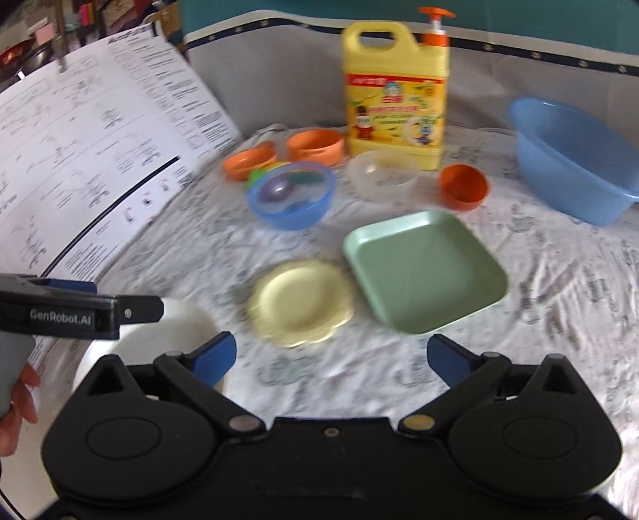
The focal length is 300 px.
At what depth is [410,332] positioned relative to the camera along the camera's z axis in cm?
24.3

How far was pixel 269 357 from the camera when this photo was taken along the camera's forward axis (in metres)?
0.24

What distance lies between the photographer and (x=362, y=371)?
8.78 inches

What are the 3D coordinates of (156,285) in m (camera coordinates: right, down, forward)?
(-0.212, 0.026, 0.315)

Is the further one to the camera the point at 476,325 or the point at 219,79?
the point at 219,79

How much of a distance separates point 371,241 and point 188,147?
0.47 meters

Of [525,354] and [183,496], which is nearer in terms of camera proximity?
[183,496]

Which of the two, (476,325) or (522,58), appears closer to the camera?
(476,325)

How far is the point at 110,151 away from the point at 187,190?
0.600ft

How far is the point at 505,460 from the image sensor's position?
0.04m

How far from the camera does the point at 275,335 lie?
24.9cm

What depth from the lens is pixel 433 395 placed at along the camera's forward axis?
0.20 m

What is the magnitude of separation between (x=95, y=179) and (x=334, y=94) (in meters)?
0.49

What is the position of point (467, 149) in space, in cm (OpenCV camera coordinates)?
(23.1, -19.2, 43.8)

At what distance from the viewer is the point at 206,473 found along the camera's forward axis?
40 mm

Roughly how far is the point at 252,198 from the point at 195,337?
6.93 inches

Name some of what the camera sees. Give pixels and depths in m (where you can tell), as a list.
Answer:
- yellow detergent jug [395, 88]: 0.348 m
- small orange cup [463, 186]: 0.350 m
- clear bowl [382, 176]
- small yellow scalloped plate [302, 302]: 0.276 m
- green rectangular plate [425, 272]: 0.286 m
- printed sheet [80, 160]

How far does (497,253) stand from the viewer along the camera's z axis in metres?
0.30
